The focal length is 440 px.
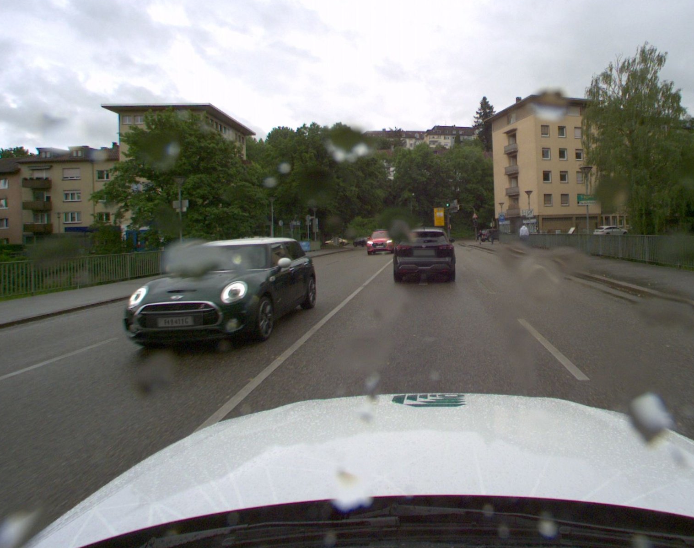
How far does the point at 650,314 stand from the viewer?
6.82 m

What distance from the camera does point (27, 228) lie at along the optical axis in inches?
2542

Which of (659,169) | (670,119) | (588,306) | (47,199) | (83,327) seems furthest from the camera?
(47,199)

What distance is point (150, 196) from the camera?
42.7 metres

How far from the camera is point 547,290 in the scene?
1016 centimetres

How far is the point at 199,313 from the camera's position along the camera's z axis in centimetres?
654

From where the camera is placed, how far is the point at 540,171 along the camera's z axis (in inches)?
1988

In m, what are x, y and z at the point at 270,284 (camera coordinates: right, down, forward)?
(-1.08, 0.13, 6.94)

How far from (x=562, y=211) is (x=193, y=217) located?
4127cm

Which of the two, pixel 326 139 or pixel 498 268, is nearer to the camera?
pixel 498 268

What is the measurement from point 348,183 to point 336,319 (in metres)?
48.0

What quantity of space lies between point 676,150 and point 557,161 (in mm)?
17841

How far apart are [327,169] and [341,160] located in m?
3.49

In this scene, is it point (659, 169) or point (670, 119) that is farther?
point (670, 119)

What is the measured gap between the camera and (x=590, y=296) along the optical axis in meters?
8.80

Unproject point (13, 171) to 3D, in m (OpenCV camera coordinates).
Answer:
(-42.41, -13.56, 64.85)

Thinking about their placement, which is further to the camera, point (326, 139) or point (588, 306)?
point (326, 139)

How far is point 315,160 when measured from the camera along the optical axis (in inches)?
2147

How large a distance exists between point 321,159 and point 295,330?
5079 cm

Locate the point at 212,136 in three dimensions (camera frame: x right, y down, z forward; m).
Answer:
(-12.76, -13.41, 45.16)

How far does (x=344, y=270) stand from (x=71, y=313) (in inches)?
365

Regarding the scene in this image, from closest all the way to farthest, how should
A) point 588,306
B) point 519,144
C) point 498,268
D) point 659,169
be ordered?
point 588,306
point 498,268
point 659,169
point 519,144

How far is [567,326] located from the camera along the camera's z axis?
6.36 metres
